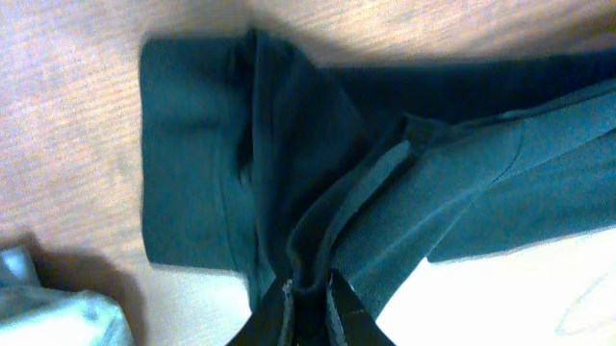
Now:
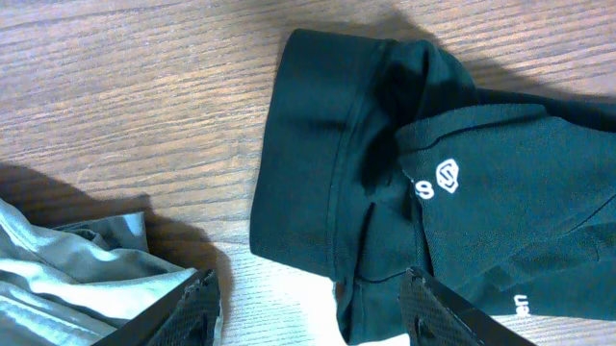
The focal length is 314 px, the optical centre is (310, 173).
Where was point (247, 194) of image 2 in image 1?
[137, 205]
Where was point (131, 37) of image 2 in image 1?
out of view
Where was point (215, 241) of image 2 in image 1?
[113, 259]
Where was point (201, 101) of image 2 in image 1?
[67, 120]
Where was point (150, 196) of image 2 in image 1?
[32, 227]
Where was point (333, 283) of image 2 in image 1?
[242, 275]
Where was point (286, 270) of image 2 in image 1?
[193, 272]
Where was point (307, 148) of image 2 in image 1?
[184, 149]
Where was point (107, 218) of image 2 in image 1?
out of view
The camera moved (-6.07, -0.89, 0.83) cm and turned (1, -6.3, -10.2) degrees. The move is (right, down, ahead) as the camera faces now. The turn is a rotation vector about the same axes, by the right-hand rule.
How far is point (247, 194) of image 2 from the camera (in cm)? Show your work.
In image 1: (137, 205)
Lens distortion: small
Without the rotation = (137, 205) rotated by (-1, 6.3, 10.2) degrees = (176, 182)
Parallax in x = 176 - 247 = -71 px
Pixels from centre = 176 - 310 = -134 px
Depth = (focal length * move right - pixels from centre * move ahead) / parallax = (314 * (-6.07) - (-134) * 0.83) / (-71) = (-1905.98 - (-111.22)) / (-71) = -1794.76 / (-71) = 25.3 cm
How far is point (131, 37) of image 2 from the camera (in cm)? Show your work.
In image 1: out of view, so can't triangulate
Depth by eye ≈ 23.4 cm
